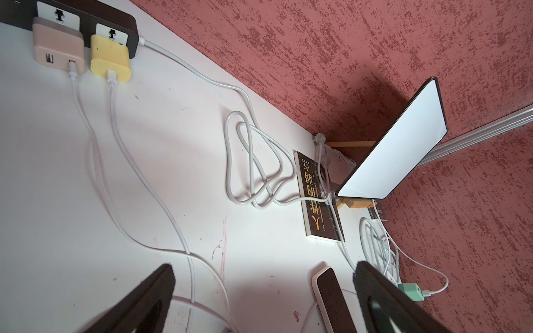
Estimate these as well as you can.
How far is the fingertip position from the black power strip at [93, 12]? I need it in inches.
~13.6 in

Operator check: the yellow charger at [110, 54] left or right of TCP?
left

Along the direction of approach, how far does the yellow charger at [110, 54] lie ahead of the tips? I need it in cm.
~22.2 cm

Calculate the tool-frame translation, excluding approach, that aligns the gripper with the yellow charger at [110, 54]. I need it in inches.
8.1 in left, 3.9 in up

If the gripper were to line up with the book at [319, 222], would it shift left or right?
right

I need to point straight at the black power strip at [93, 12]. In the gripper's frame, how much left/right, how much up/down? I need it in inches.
8.5 in left, 5.6 in up

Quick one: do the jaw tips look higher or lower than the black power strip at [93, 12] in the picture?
lower

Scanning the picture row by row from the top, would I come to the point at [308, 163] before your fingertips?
yes

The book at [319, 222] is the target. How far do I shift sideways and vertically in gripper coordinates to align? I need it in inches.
5.0 in right, 8.6 in down

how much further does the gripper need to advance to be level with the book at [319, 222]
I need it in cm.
~26.9 cm

